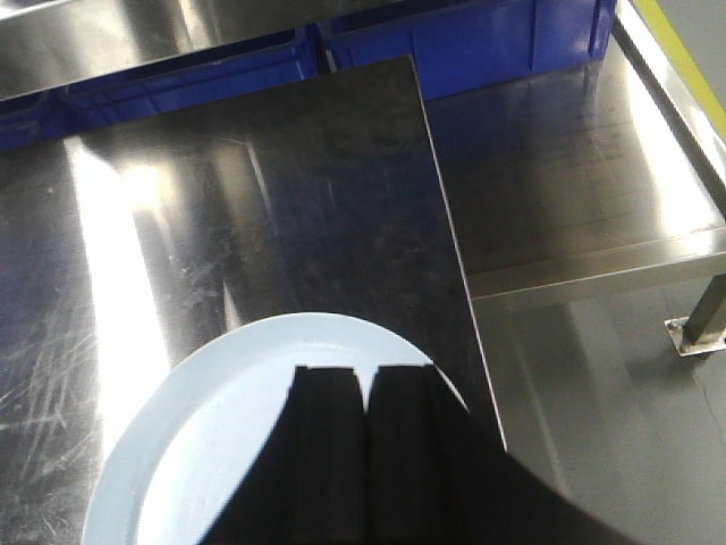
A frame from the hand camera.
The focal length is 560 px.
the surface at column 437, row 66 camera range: 39.5 inches
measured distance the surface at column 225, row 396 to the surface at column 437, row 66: 33.0 inches
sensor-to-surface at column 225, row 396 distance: 11.9 inches
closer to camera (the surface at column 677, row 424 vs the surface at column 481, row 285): the surface at column 481, row 285
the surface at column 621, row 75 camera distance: 39.5 inches
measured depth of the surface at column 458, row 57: 39.0 inches
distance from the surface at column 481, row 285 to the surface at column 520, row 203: 6.8 inches
